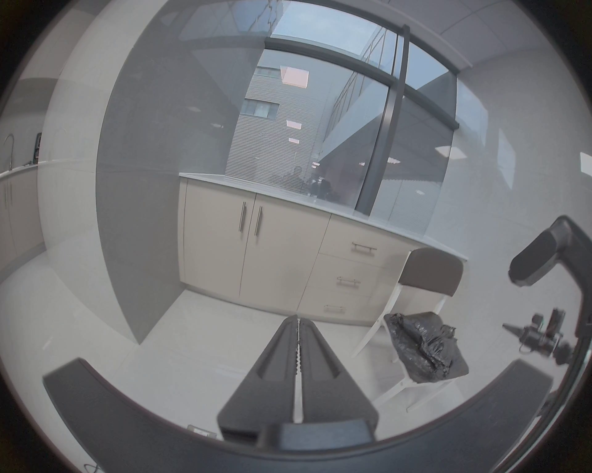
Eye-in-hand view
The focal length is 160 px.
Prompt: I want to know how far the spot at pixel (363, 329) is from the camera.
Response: ~108.5 centimetres.

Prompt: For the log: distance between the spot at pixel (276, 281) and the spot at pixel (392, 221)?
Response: ~119.3 centimetres.

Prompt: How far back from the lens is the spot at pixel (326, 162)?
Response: ~125.3 centimetres.

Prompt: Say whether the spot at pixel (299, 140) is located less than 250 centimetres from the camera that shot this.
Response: Yes.

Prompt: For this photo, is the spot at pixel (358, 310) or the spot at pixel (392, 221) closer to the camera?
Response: The spot at pixel (358, 310).

